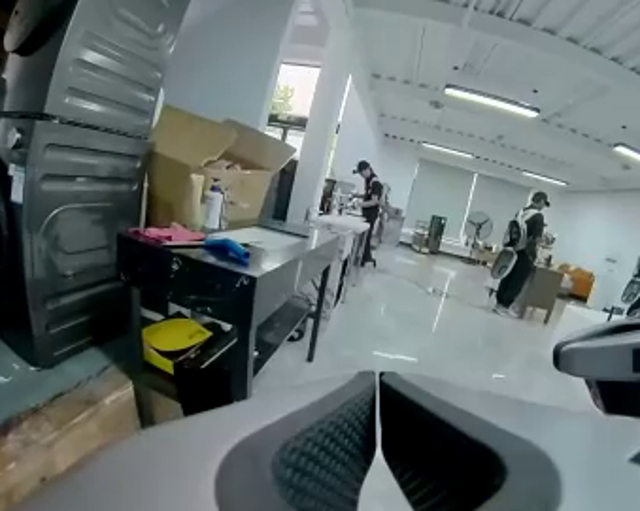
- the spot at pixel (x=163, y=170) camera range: 45 inches.
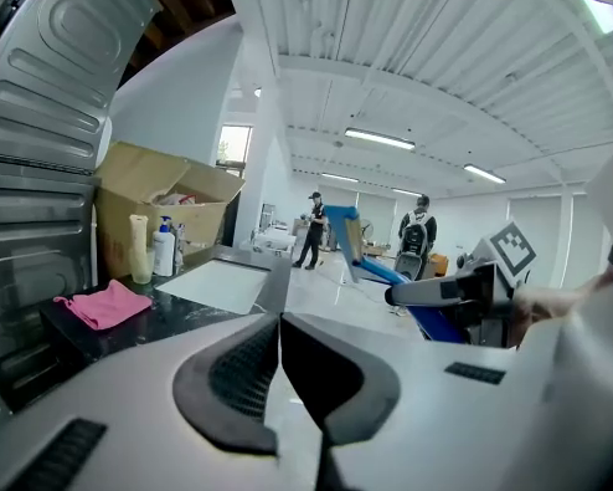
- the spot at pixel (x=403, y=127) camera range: 106 inches.
